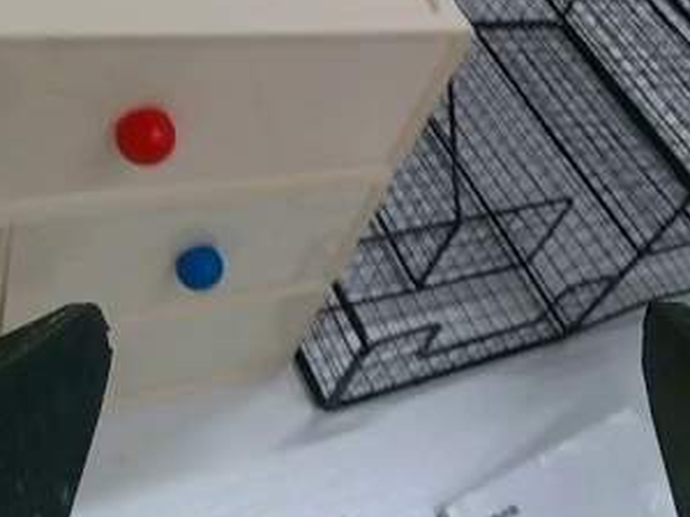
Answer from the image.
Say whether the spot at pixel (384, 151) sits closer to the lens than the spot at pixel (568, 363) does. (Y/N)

Y

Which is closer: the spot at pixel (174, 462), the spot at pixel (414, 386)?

The spot at pixel (174, 462)

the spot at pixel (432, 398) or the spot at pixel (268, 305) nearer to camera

The spot at pixel (268, 305)

